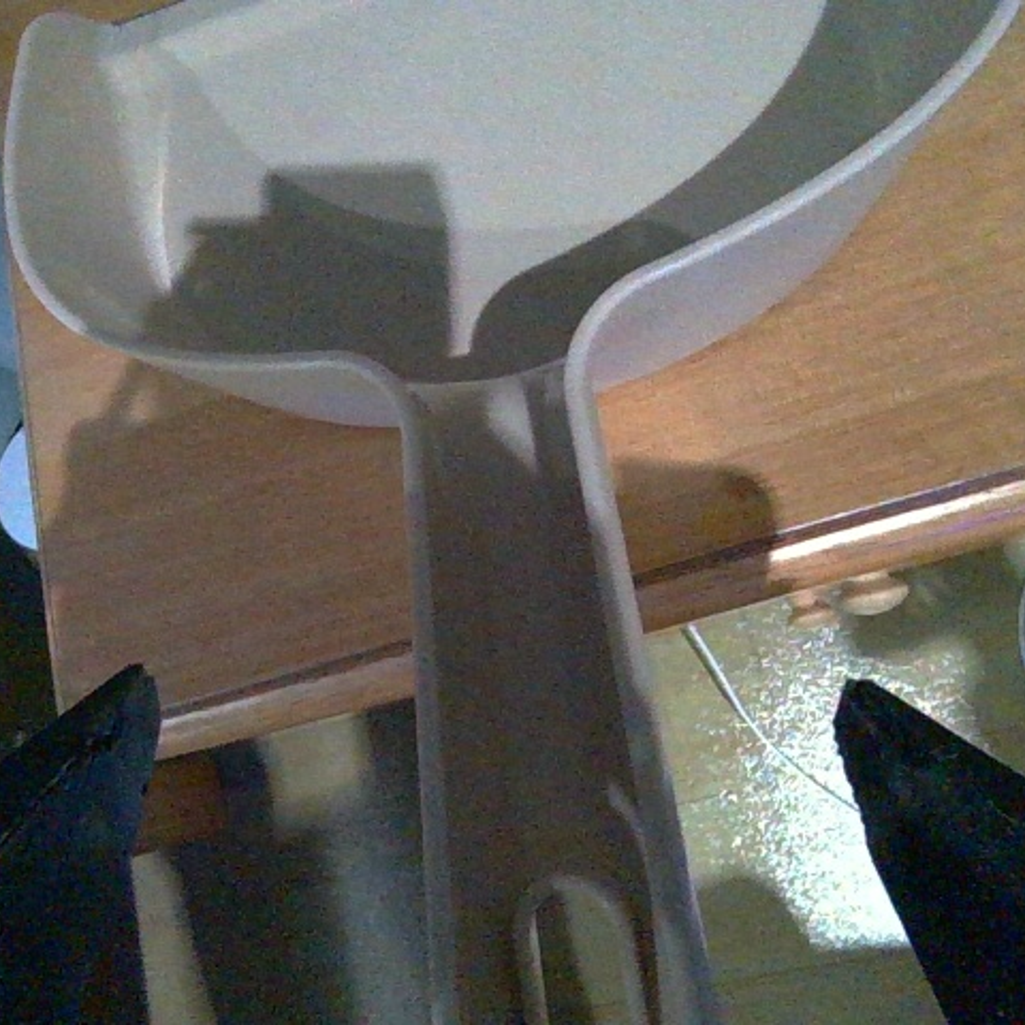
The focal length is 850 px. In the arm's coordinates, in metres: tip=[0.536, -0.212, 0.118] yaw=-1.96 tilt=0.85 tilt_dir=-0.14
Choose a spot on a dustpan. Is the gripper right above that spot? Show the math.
Dustpan: at (379, 150)
Going straight down, the gripper lands at: (558, 738)
Offset right in the picture ~ -0.043 m
Offset up in the picture ~ 0.152 m
Picture right, in the arm's axes = (cos(yaw), sin(yaw)) = (cos(-1.96), sin(-1.96)) = (-0.379, -0.925)
Picture up, in the arm's axes = (-sin(yaw), cos(yaw)) = (0.925, -0.379)
Move = offset right * picture right + offset up * picture up = -0.043 * (-0.379, -0.925) + 0.152 * (0.925, -0.379) = (0.157, -0.018) m
New position = tip + move = (0.536, -0.212) + (0.157, -0.018) = (0.693, -0.230) m
Distance to move = sqrt(0.157**2 + (-0.018)**2) = 0.158 m
Lined up (within 0.02 m)? 0.158 >= 0.02, so no
